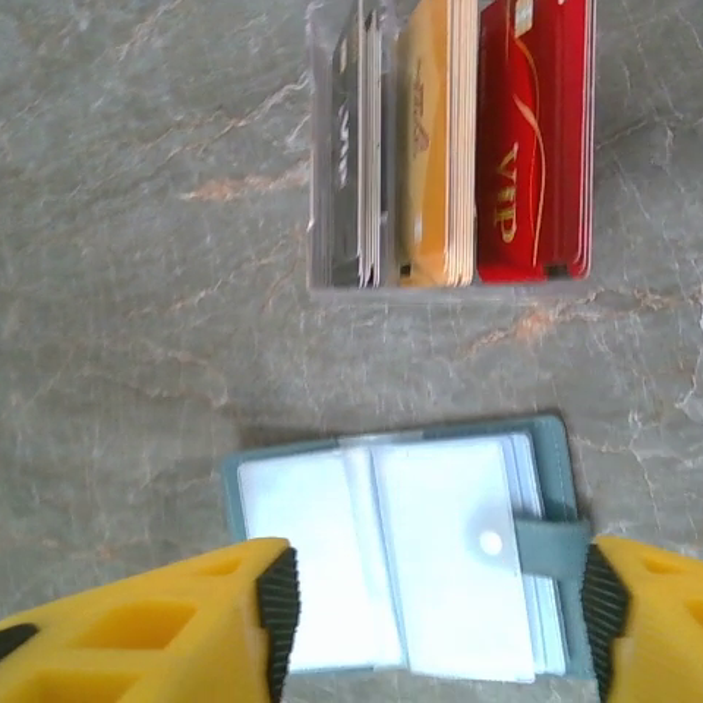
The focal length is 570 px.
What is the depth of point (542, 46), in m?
0.161
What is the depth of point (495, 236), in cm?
18.4
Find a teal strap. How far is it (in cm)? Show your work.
Position in the image: (554, 548)
Edge pixels: (550, 576), (553, 523)
Size in the image = √((553 - 550)² + (576 - 523)²) = 53 px
Actual size ≈ 2.0 cm
Depth = focal length · actual size / size in the image = 570 · 2.0 / 53 = 21.5 cm
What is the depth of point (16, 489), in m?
0.338
